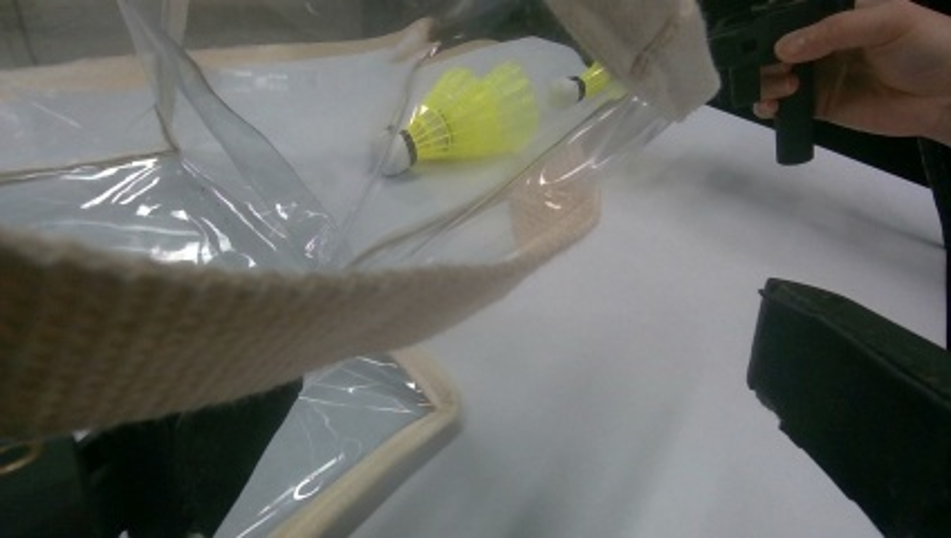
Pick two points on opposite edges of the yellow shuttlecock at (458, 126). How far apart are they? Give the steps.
True size ≈ 6.1 cm
Opposite edges: (447, 69), (464, 157)
Size in pixels = √((464 - 447)² + (157 - 69)²) = 90 px
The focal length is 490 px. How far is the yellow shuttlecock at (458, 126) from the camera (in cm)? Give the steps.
Depth = focal length × true size / size in pixels = 490 × 6.1 / 90 = 33.2 cm
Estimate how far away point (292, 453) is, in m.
0.15
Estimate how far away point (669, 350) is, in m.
0.23
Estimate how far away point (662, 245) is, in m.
0.30
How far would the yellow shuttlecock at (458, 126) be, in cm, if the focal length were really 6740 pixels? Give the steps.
Depth = focal length × true size / size in pixels = 6740 × 6.1 / 90 = 456.8 cm
